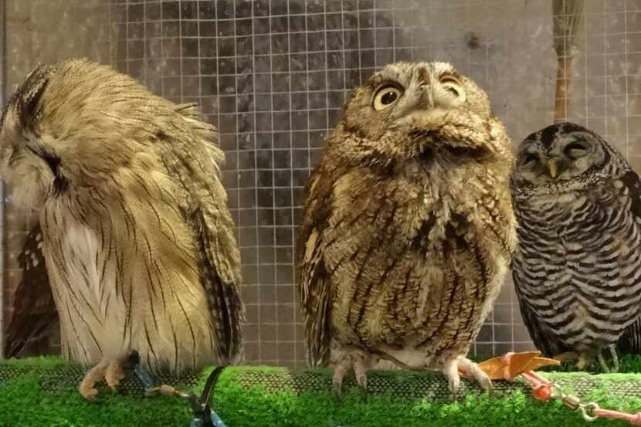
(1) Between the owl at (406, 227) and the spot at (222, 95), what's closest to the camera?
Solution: the owl at (406, 227)
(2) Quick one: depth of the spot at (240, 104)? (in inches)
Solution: 38.3 inches
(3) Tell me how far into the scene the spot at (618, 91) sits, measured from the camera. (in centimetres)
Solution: 94.7 centimetres
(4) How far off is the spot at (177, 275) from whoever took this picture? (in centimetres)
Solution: 73.4 centimetres
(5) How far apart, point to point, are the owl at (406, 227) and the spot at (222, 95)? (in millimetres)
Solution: 330 millimetres
